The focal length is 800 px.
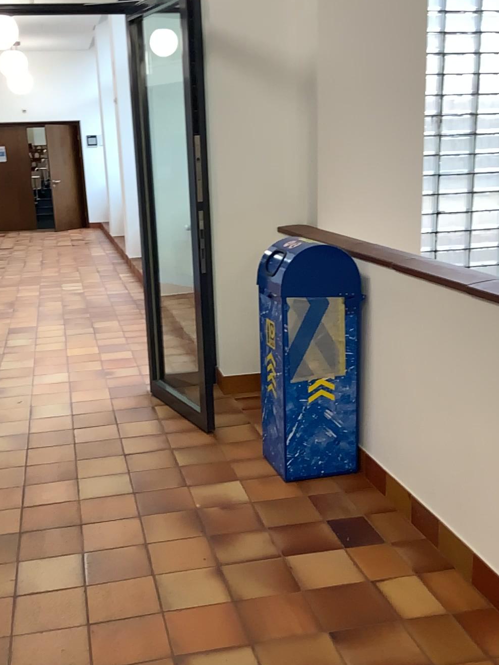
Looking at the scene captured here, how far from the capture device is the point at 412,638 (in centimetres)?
249

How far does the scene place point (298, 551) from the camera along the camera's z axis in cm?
306

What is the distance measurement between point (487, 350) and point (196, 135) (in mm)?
2052

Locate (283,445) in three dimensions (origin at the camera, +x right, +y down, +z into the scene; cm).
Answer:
(16, 52, 366)

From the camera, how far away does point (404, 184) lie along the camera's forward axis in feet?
16.1

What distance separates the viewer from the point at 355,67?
15.3 feet

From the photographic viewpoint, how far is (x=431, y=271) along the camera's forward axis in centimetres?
301

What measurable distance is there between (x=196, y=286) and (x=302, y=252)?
0.89 metres

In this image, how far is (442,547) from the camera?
9.82 ft

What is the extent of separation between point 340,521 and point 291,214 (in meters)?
2.30

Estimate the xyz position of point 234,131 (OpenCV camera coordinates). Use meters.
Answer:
(-0.09, -1.18, 4.79)

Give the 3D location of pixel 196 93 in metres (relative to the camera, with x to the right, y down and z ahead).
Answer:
(-0.26, -1.17, 4.01)

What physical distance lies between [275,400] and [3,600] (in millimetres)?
1455

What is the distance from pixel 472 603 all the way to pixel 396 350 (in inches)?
41.7

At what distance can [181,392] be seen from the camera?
491cm

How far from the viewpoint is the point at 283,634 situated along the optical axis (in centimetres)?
253

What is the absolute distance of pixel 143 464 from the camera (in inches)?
156

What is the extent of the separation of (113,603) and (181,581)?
0.27 meters
